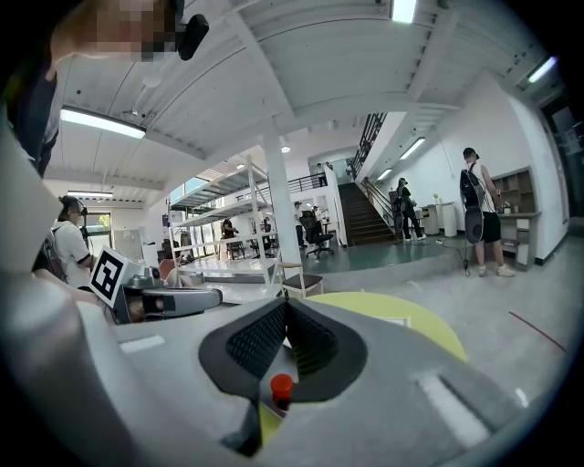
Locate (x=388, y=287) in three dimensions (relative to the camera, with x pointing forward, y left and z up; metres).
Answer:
(1.603, -1.378, -0.806)

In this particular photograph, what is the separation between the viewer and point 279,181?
6.487ft

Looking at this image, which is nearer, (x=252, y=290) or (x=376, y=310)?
(x=376, y=310)

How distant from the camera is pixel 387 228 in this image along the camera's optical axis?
3441mm

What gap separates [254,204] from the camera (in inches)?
61.79

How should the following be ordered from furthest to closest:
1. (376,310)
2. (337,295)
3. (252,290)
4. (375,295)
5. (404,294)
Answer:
1. (252,290)
2. (404,294)
3. (337,295)
4. (375,295)
5. (376,310)

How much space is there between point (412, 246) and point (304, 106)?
3171 mm

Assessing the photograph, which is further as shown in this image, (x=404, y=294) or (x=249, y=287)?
(x=249, y=287)

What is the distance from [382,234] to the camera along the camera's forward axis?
3343 mm

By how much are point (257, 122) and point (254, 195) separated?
1.463m

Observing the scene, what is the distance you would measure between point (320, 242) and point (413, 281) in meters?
1.952

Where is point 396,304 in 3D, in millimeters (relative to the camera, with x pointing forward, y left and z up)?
(370, -367, -255)

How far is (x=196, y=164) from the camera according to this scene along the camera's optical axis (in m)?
2.497

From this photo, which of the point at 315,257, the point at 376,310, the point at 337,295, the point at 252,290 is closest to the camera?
the point at 376,310

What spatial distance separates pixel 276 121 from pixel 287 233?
6.017ft

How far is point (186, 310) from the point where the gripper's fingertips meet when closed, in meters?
0.127

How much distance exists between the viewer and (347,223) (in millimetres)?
3412

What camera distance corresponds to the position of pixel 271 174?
1995 millimetres

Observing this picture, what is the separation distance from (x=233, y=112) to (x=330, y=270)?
9.278ft

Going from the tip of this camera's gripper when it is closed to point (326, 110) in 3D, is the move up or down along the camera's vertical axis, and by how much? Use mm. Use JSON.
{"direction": "up", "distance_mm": 1865}

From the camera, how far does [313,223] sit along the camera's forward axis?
10.521 ft

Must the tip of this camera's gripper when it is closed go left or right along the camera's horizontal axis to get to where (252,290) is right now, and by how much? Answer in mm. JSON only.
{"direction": "left", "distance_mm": 566}

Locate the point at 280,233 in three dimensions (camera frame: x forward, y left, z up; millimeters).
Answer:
(1951, 126, -42)

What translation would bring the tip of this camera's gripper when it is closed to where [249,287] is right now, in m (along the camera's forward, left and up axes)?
(2.032, 0.652, -0.902)

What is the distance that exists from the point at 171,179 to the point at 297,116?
3.370 metres

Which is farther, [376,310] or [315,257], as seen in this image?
[315,257]

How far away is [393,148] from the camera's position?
2.809 metres
